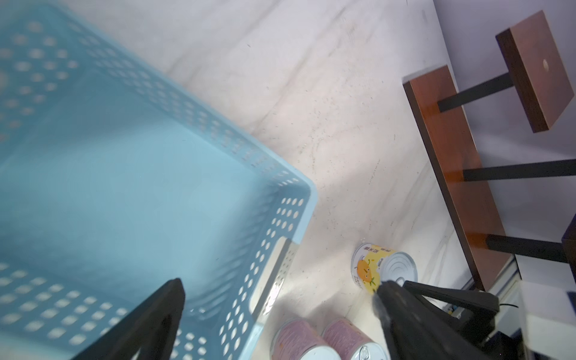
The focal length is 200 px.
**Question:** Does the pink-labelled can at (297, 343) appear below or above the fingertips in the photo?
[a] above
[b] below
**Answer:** b

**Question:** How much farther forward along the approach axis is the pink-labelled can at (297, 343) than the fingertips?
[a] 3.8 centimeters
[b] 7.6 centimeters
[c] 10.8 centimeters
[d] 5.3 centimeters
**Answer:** b

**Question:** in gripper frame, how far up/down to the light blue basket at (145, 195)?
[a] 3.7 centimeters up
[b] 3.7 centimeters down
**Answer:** b

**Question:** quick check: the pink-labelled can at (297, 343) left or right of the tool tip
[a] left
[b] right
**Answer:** b

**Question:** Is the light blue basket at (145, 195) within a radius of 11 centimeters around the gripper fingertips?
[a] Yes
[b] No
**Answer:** b

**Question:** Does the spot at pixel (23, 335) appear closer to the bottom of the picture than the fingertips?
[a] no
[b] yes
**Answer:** b

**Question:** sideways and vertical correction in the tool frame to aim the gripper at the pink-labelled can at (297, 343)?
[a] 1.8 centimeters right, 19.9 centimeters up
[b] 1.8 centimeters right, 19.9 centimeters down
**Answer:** b

